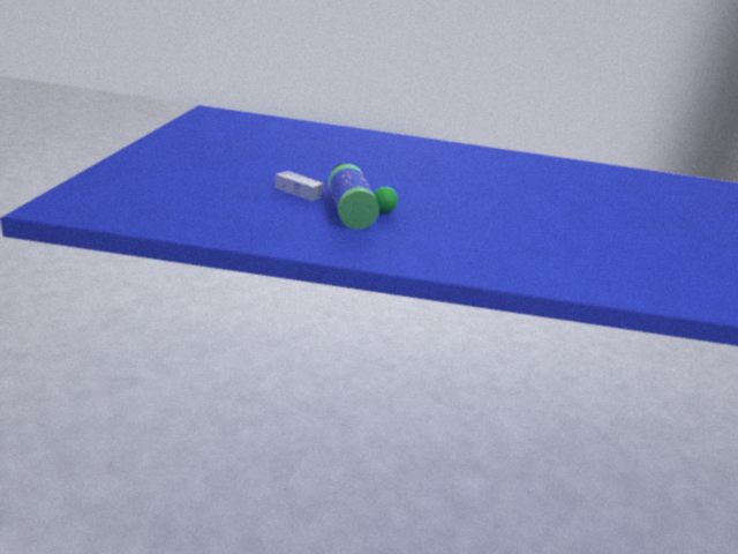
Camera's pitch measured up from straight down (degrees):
65
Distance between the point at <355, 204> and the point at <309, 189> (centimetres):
13.1
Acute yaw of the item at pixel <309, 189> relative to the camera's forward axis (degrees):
59
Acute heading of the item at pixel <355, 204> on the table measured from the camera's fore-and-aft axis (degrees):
13
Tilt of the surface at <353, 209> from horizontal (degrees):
90
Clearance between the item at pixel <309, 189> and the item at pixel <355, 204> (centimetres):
0.7
